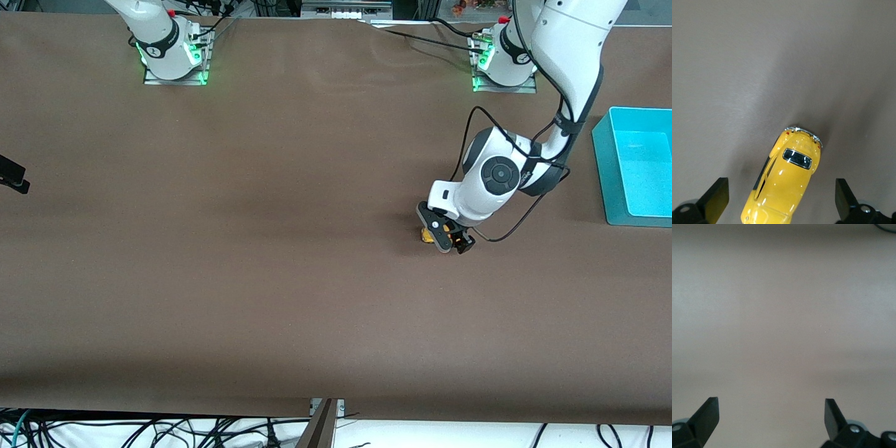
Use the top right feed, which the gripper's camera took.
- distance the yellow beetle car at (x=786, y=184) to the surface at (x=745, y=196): 0.063 meters
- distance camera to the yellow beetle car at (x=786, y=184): 0.144 meters
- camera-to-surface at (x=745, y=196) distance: 0.183 meters
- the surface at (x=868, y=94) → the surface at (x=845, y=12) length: 0.084 meters
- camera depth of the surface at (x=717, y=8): 0.177 meters
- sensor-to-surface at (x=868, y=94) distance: 0.177 meters
